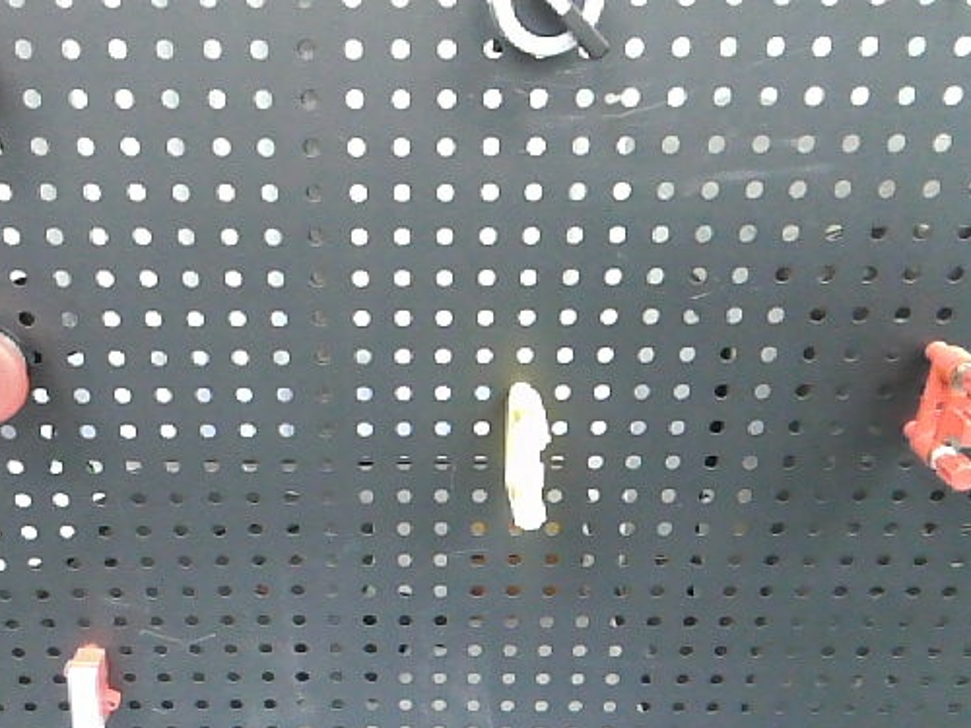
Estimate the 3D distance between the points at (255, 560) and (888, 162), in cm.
29.0
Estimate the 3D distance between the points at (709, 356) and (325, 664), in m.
0.21
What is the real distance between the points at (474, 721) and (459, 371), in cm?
17.5
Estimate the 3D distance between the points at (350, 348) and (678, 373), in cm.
12.9
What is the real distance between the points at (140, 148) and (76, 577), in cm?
18.7
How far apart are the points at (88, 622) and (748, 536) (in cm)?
29.3
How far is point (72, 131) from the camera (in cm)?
33.6
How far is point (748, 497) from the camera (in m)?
0.40
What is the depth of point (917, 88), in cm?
32.9
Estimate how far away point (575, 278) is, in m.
0.36
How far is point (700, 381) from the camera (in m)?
0.38
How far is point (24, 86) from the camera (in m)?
0.33
